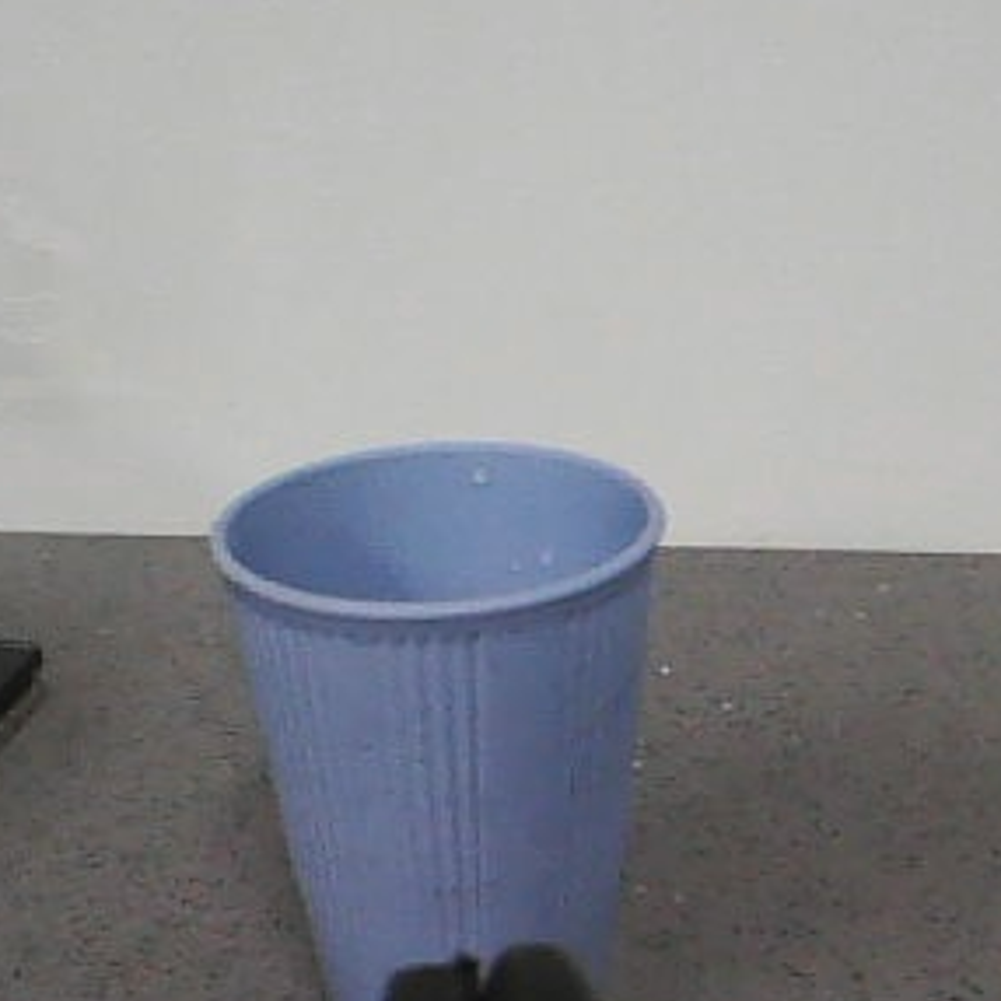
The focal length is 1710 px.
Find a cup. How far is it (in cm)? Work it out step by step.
Location: (439, 726)
Edge pixels: (271, 766), (640, 672)
Span in pixels = √((640 - 271)² + (766 - 672)²) = 381 px
True span ≈ 6.8 cm
Depth = focal length × true span / span in pixels = 1710 × 6.8 / 381 = 30.5 cm
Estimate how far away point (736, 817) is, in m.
0.42
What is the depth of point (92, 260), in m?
0.56
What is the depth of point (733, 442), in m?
0.55
